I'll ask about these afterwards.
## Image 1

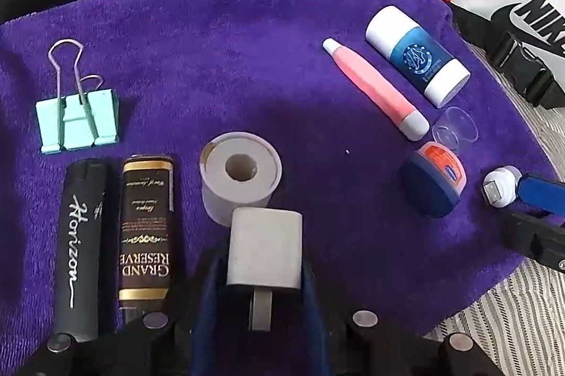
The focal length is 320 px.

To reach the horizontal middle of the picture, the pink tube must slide left.
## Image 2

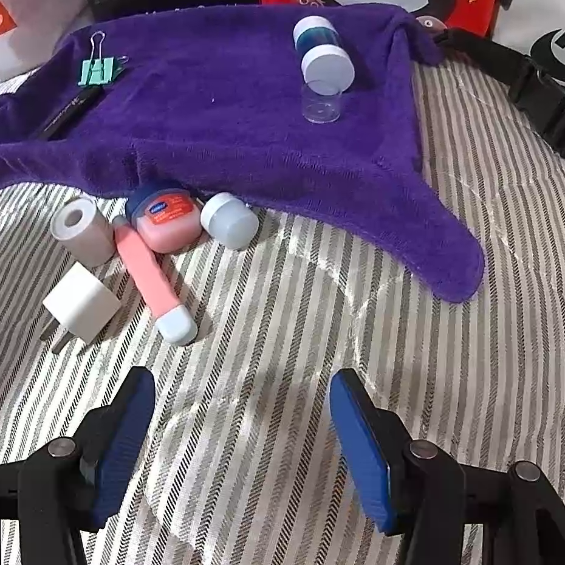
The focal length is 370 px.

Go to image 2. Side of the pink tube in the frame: left.
